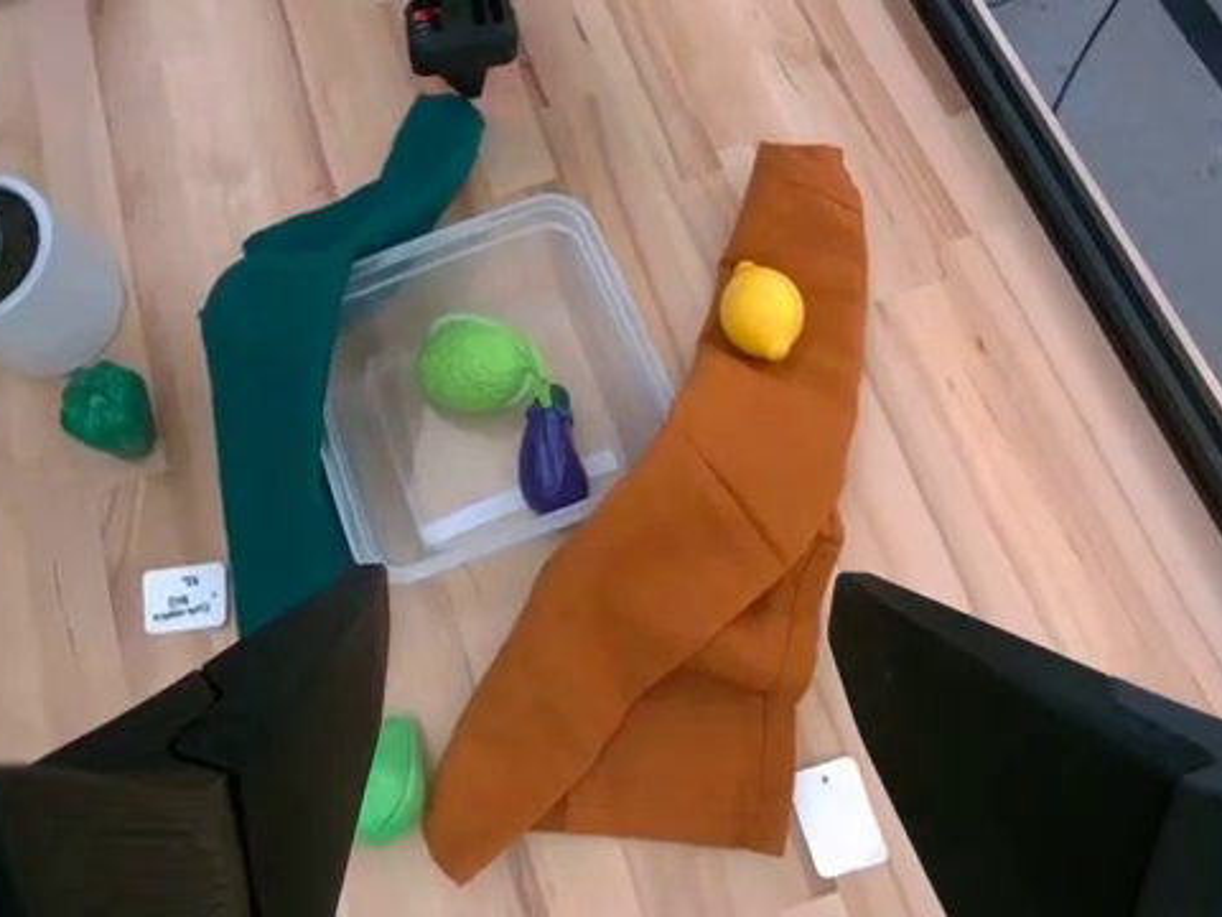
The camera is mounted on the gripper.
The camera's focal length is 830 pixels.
Operator: The direction from the yellow lemon to the orange cloth seen at (x=711, y=612) in the image: down or up? Answer in JSON.
Robot: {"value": "down"}
Operator: In this image, would the orange cloth seen at (x=711, y=612) be right or left of the light green fruit seen at (x=474, y=362)? Answer in JSON.
Robot: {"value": "right"}
Operator: Is the yellow lemon thinner than 10 centimetres across? Answer in JSON.
Robot: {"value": true}
Operator: Tell me whether the light green fruit seen at (x=474, y=362) needs to go down or up in the image to reach the orange cloth seen at (x=711, y=612). Answer in JSON.
Robot: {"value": "down"}
Operator: Find the yellow lemon in the image. Is the purple eggplant to the right or left of it? Answer in JSON.
Robot: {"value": "left"}
